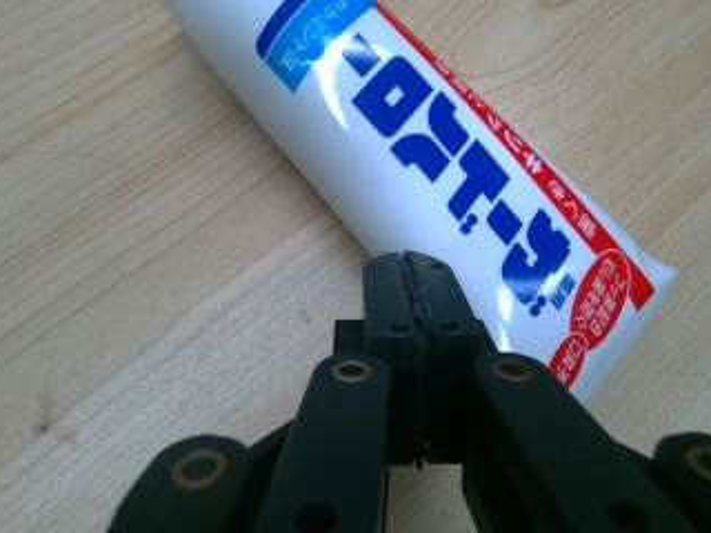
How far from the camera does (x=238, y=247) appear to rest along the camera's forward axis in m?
0.12

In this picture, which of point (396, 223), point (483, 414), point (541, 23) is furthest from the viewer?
point (541, 23)

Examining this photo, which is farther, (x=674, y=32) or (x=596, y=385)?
(x=674, y=32)

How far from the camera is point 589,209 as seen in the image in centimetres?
11.2

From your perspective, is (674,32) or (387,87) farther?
(674,32)

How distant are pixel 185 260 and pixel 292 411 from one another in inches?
1.84

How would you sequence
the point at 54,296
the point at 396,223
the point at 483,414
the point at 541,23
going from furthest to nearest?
the point at 541,23, the point at 54,296, the point at 396,223, the point at 483,414

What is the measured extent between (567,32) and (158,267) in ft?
0.47

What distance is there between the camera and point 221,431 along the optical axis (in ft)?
0.36

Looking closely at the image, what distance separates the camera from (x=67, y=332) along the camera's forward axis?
0.12m

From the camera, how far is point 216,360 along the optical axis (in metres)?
0.12

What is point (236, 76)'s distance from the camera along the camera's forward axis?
116mm

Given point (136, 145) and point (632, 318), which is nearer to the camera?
point (632, 318)

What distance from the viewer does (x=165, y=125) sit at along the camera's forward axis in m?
0.14

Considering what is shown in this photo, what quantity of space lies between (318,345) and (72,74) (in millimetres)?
106

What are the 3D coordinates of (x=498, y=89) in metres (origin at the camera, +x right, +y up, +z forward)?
(0.043, 0.054, 0.146)

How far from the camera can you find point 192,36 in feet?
0.40

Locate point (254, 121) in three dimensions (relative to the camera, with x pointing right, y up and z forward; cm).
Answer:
(-2.9, 4.1, 13.7)

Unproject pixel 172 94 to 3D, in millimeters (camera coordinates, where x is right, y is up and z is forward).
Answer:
(-53, 50, 138)

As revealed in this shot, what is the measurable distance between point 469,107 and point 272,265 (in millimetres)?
61

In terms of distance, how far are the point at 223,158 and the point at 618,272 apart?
104 mm

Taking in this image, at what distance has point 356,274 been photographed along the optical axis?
125 mm

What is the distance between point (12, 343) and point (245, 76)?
85mm
